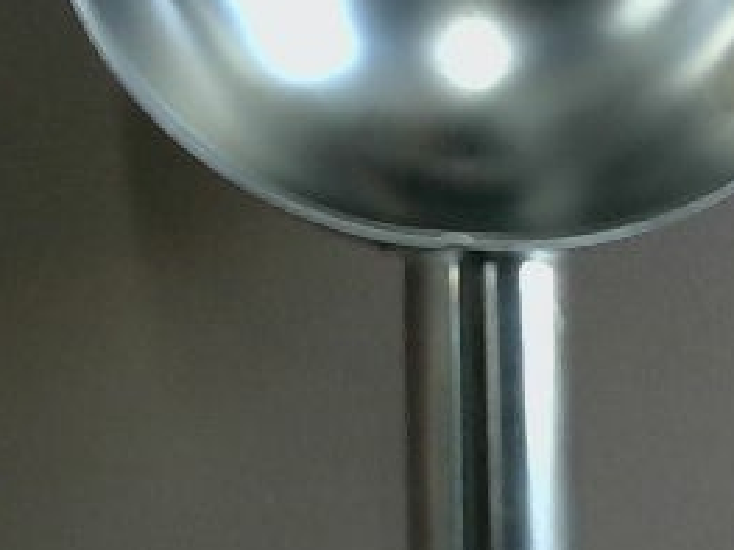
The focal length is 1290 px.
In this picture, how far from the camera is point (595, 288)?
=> About 20.7 cm.
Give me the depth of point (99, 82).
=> About 19.9 cm.
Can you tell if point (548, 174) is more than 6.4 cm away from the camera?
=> Yes.
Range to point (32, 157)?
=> About 20.0 cm.
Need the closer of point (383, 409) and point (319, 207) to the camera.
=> Point (319, 207).
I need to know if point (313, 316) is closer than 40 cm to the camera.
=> Yes.
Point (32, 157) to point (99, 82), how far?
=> About 1.6 cm.
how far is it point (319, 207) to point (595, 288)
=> About 9.0 cm.
